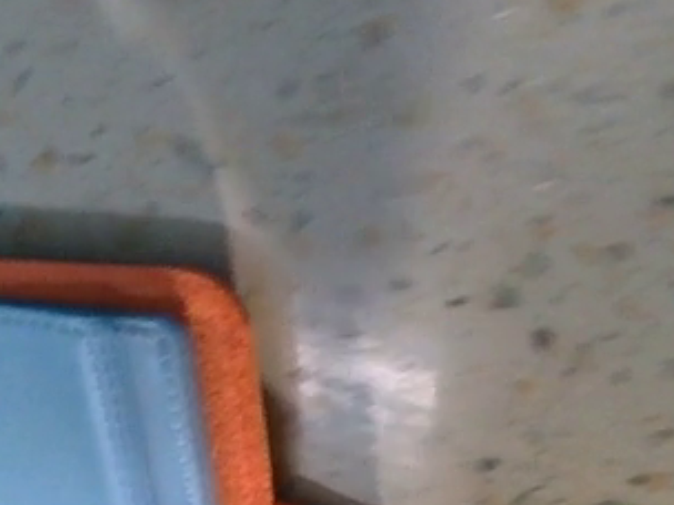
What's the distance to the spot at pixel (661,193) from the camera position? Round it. 0.08 m or so.
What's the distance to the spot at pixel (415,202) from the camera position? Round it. 0.09 m or so.
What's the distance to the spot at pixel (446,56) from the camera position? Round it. 0.08 m or so.
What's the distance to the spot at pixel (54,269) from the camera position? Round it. 0.10 m or so.
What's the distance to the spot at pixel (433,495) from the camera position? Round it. 0.10 m or so.
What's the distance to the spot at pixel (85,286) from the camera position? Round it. 0.10 m or so.
